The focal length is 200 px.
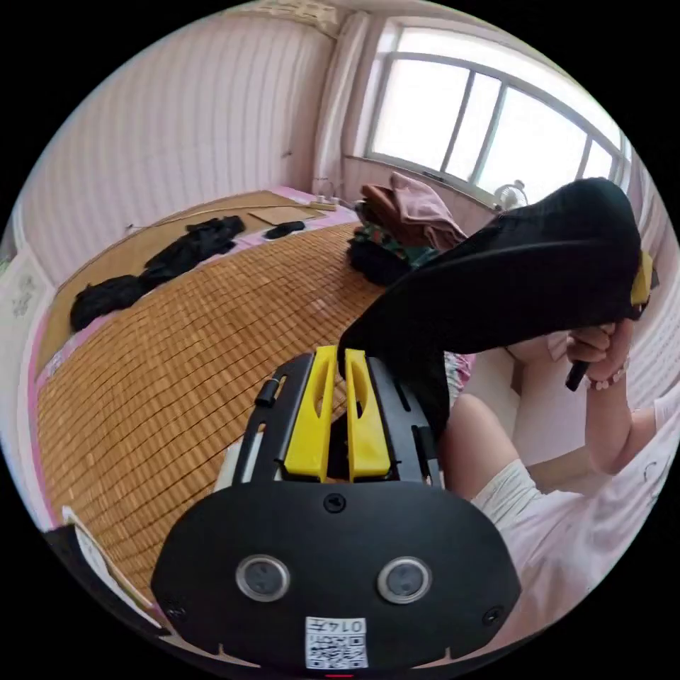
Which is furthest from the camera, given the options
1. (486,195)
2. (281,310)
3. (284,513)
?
(486,195)

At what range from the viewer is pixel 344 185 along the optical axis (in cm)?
191.3

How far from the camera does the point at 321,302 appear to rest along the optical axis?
0.750m

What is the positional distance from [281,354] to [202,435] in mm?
323

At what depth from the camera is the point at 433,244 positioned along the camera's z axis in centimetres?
67.1

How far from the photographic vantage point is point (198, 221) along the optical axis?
1.104 m

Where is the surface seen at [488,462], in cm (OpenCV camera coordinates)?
(37.1, 29.9, 38.1)

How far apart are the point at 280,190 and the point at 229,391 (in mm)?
2178

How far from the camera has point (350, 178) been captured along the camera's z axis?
1.815m

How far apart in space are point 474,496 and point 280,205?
2.041 meters

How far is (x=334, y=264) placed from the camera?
925 mm

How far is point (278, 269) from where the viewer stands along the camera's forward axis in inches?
32.86

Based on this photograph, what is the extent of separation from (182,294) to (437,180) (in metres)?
2.108

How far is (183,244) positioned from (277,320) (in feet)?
2.478

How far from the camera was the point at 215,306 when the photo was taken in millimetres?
654

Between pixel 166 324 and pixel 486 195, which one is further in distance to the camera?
pixel 486 195

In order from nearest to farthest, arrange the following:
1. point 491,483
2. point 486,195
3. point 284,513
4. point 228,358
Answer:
point 284,513 < point 491,483 < point 228,358 < point 486,195

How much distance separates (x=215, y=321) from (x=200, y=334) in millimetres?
72

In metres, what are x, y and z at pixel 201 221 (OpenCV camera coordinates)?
(-1.083, -0.950, 1.104)

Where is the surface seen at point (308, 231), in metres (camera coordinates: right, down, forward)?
(-0.224, -0.722, 1.120)

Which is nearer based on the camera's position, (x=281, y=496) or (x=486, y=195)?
(x=281, y=496)

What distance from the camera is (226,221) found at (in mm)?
982

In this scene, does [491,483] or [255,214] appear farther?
[255,214]
